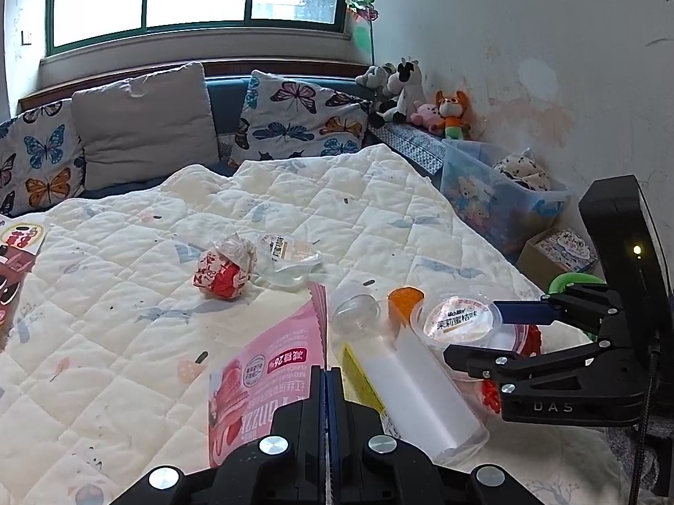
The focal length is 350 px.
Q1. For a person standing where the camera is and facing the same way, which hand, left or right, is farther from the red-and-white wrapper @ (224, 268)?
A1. right

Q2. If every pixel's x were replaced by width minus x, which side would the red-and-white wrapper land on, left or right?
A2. right

